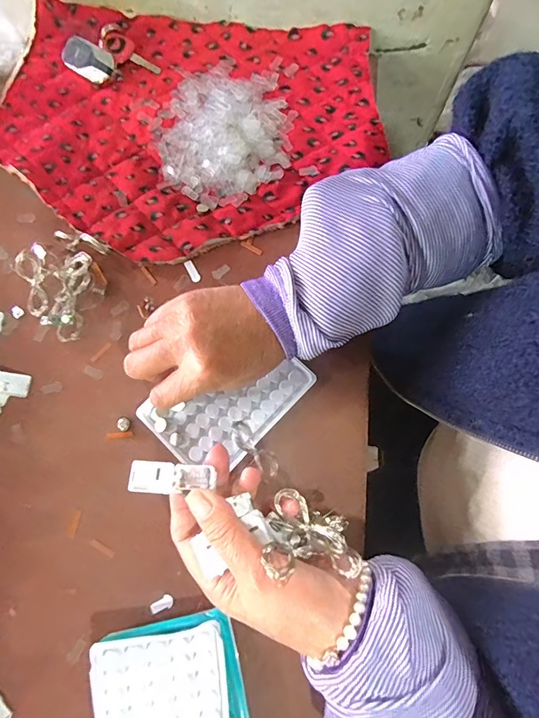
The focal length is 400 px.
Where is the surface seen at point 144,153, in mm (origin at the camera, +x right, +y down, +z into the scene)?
(-128, -211, 410)

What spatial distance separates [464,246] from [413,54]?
31.2 centimetres

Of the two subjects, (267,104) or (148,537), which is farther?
(267,104)

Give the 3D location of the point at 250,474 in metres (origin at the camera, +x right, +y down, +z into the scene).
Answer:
(-0.012, 0.077, 0.266)

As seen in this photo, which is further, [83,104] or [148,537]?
[83,104]

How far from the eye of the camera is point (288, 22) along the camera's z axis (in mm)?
432

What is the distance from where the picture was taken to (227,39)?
1.451 feet

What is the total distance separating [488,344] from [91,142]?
42.2 cm

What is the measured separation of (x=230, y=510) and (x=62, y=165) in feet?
1.24

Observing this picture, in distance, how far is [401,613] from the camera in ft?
0.77

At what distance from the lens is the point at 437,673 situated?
0.22 m

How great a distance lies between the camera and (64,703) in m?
0.30

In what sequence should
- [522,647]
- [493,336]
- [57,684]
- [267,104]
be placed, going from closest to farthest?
[522,647] < [493,336] < [57,684] < [267,104]

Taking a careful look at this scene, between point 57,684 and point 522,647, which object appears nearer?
point 522,647

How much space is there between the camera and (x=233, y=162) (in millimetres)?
396

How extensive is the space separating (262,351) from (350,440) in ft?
0.38

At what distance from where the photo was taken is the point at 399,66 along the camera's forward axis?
18.41 inches

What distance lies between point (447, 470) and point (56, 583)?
0.36 meters

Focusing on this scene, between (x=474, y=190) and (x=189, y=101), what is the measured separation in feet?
1.02

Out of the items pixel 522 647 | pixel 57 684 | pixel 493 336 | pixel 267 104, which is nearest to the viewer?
pixel 522 647

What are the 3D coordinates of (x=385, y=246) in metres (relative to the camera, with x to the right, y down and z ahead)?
(0.082, -0.079, 0.282)

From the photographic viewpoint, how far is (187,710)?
0.28m

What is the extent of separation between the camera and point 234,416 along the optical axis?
1.120ft
